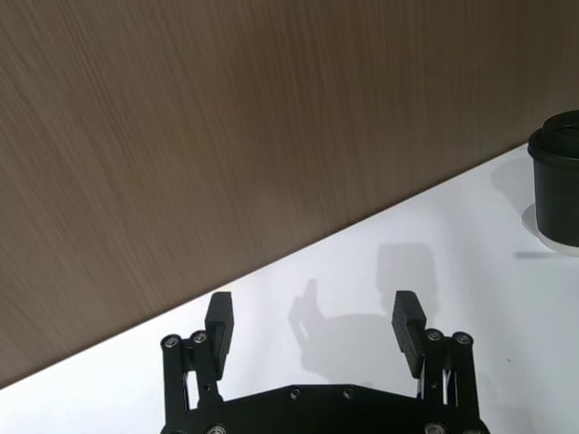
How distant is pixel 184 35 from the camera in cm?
30.8

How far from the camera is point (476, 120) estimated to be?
0.481 m

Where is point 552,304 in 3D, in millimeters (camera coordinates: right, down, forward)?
(196, 65, 284)

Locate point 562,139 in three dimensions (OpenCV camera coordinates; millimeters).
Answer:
(206, -58, 288)

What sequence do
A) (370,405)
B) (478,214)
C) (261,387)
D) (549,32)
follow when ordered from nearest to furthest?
(370,405) → (261,387) → (478,214) → (549,32)

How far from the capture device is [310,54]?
35.7 cm

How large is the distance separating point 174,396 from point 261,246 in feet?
0.925

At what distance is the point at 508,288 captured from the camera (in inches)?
12.13

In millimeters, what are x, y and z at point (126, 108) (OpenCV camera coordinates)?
(-127, -85, 309)

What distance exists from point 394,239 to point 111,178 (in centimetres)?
27.2

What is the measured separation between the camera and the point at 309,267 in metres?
0.390

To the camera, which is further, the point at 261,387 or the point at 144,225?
the point at 144,225

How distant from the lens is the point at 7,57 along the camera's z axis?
26.7cm

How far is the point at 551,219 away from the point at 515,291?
0.072m

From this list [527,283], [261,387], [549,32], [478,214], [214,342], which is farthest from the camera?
[549,32]

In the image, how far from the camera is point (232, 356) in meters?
0.305

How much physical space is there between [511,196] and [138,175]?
0.386 meters

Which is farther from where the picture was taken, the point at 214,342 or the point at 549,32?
the point at 549,32

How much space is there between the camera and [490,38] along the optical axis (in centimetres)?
44.3

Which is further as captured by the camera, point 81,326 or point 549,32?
point 549,32

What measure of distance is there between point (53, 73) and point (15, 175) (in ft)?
0.266

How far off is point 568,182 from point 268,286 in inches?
10.36

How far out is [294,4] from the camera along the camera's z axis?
335mm
